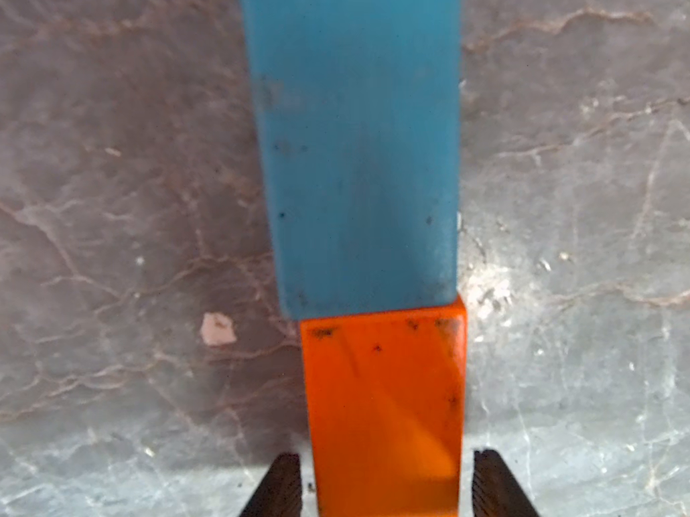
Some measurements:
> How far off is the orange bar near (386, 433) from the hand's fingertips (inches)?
0.7 inches.
